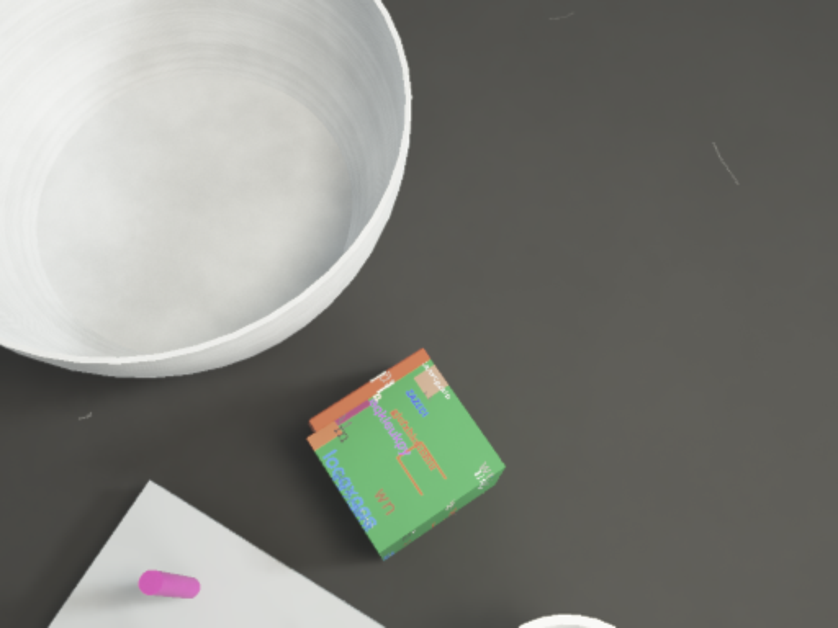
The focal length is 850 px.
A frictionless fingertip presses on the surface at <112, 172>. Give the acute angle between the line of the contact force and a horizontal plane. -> Approx. 90°.
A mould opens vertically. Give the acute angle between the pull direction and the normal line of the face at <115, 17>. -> Approx. 69°.
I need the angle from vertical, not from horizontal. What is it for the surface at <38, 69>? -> Approx. 22°.
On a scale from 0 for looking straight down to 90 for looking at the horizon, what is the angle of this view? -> Approx. 20°.
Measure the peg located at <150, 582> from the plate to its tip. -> Approx. 5.6 centimeters.
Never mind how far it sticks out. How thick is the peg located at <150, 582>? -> Approx. 0.9 centimeters.
